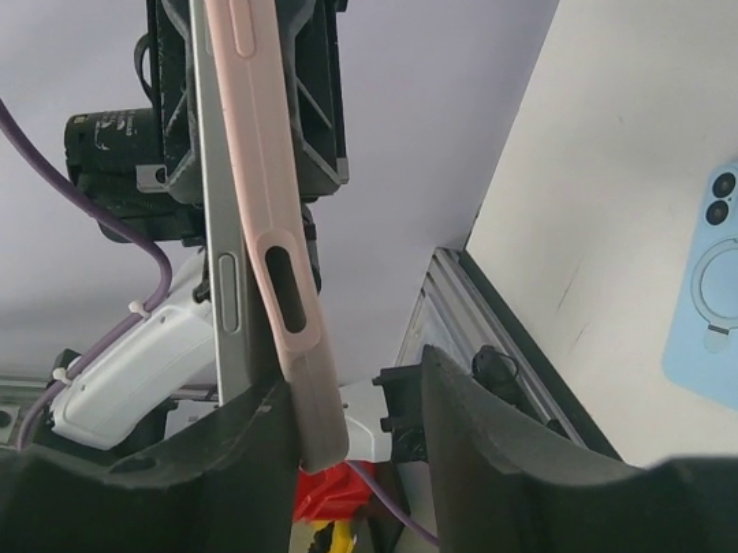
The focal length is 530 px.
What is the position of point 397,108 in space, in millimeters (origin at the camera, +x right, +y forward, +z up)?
(35, 666, 207)

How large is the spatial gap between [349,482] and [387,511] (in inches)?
3.02

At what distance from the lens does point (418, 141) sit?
0.69m

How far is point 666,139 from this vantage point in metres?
0.40

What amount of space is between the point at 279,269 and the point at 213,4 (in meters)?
0.05

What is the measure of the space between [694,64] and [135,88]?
518mm

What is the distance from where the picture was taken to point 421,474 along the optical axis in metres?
0.71

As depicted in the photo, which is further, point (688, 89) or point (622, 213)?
point (622, 213)

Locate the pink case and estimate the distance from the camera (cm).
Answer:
[264,164], 11.0 cm

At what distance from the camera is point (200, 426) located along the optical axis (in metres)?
0.09

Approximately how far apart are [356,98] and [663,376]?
1.487 feet

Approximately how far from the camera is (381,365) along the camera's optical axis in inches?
34.91

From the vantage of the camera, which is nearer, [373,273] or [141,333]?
[141,333]

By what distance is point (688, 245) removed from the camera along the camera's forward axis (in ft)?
1.22

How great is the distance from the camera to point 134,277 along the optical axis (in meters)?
0.69

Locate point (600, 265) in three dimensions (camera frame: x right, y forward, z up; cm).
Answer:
(19.8, 45.4, 0.9)

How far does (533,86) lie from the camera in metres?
0.59

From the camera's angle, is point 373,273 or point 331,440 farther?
point 373,273
